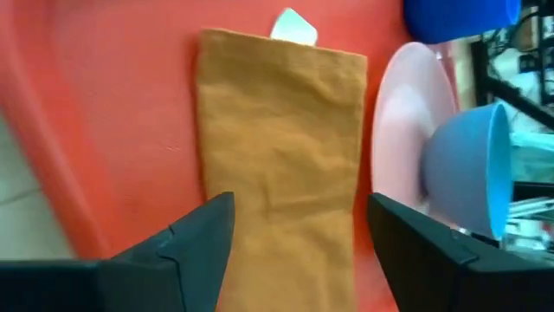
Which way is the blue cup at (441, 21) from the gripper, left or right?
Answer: I'd say right.
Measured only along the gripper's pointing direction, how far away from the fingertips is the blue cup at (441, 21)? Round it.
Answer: Approximately 23 centimeters.
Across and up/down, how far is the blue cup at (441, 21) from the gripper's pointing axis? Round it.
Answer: Move 16 centimeters right and 9 centimeters up.
